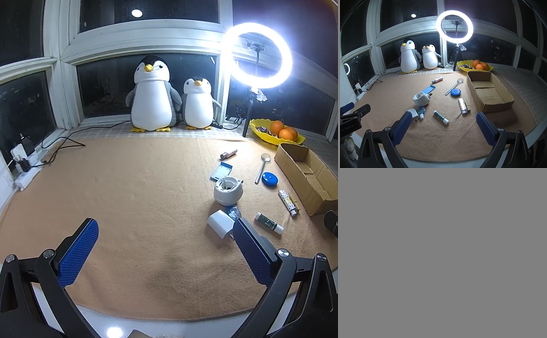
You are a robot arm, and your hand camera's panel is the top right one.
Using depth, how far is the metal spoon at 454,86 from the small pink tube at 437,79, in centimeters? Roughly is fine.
Roughly 11 cm in a straight line.
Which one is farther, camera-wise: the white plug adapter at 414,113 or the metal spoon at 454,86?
Looks like the metal spoon.
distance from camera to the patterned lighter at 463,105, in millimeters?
307 mm or so.
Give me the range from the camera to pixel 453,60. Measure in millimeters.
Pixel 453,60 sits about 692 mm away.
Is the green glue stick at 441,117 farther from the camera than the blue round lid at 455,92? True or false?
False.
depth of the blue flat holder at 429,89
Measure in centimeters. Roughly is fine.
The depth is 41 cm.
